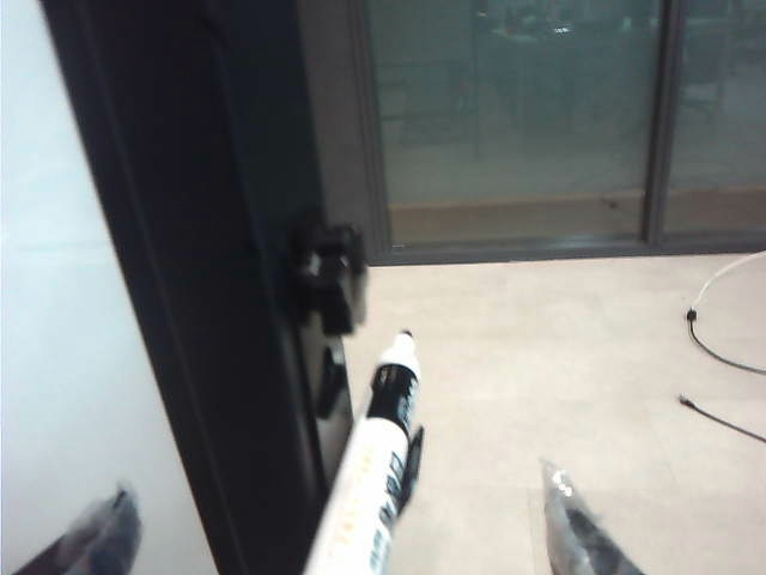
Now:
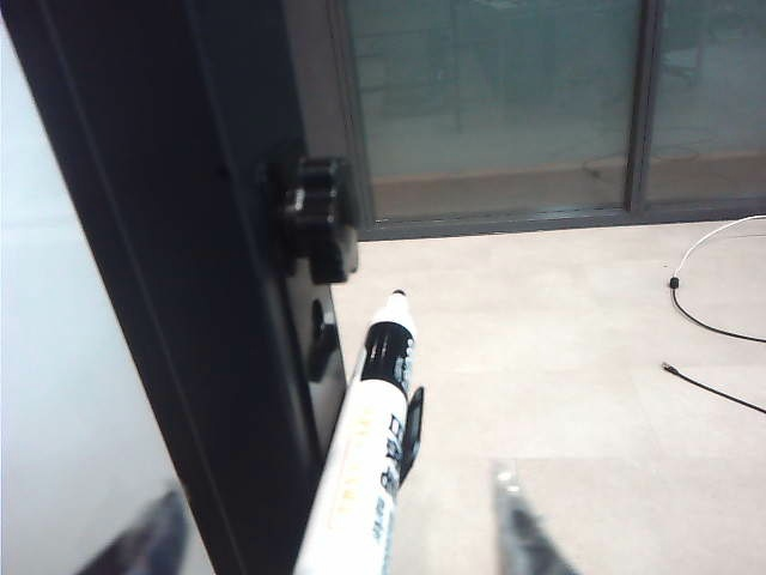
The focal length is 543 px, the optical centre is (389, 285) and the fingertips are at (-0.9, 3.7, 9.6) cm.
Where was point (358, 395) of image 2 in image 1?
[362, 433]
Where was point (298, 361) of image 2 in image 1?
[308, 398]
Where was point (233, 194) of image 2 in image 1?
[259, 264]
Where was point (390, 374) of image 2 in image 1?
[393, 413]
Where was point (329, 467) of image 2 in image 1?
[333, 500]
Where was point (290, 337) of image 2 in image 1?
[301, 377]
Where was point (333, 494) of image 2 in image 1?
[334, 525]
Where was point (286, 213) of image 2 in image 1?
[304, 277]
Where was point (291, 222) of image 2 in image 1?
[307, 284]
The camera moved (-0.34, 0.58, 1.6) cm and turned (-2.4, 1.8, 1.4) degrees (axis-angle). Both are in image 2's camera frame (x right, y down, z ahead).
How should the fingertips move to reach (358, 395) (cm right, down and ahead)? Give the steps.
Same point in image 1: (362, 433)
Lens distortion: small, but there's too little parallax to triangulate reliably
Estimated depth ≈ 12.0 cm
Right of the camera = (x − centre x) × depth ÷ focal length = (358 − 389) × 12.0 ÷ 543 = -0.7 cm
Down from the camera = (y − centre y) × depth ÷ focal length = (395 − 285) × 12.0 ÷ 543 = 2.4 cm
Offset = (right, down, depth) − fingertips = (-0.7, 2.4, 12.0) − (-0.9, 3.7, 9.6) = (0.2, -1.3, 2.4) cm
Is that point where the fingertips would close? no
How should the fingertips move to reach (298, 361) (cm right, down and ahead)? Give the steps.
Same point in image 1: (308, 398)
Lens distortion: small, but there's too little parallax to triangulate reliably
Estimated depth ≈ 9.7 cm
Right of the camera = (x − centre x) × depth ÷ focal length = (298 − 389) × 9.7 ÷ 543 = -1.6 cm
Down from the camera = (y − centre y) × depth ÷ focal length = (361 − 285) × 9.7 ÷ 543 = 1.4 cm
Offset = (right, down, depth) − fingertips = (-1.6, 1.4, 9.7) − (-0.9, 3.7, 9.6) = (-0.7, -2.3, 0.1) cm
Is that point where the fingertips would close? no
